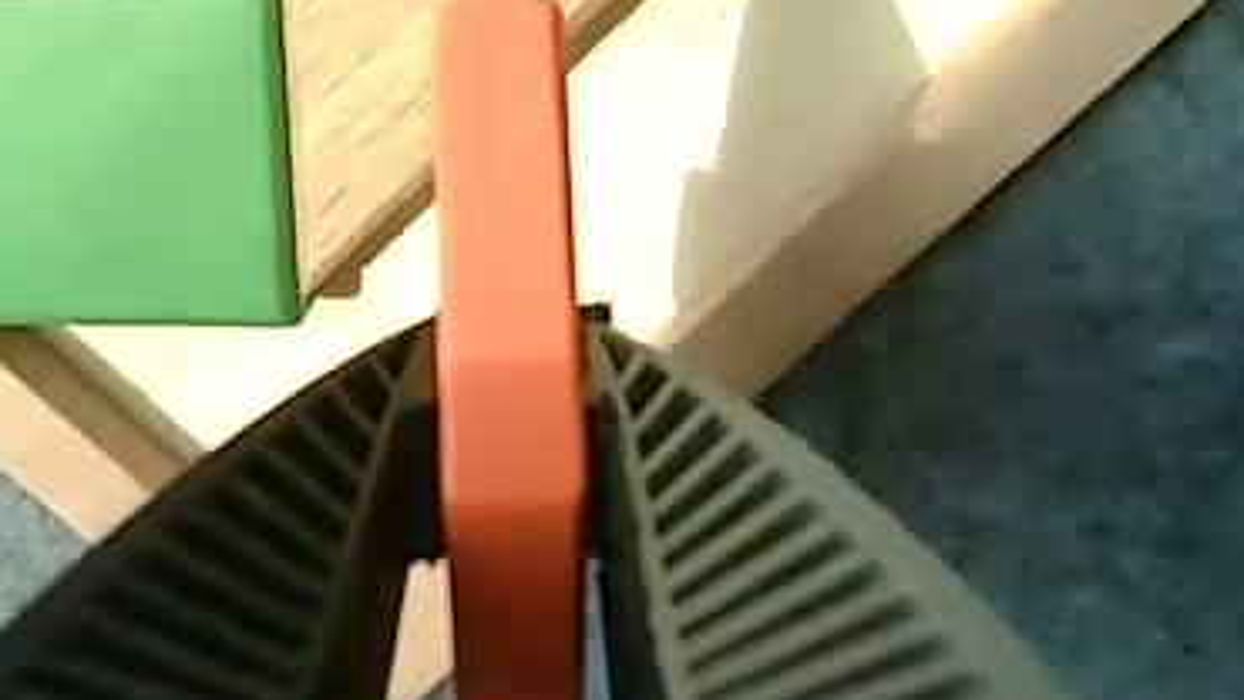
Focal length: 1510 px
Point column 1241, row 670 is 0.000 m above the floor.
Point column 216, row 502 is 0.054 m above the floor.
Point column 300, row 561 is 0.058 m above the floor.
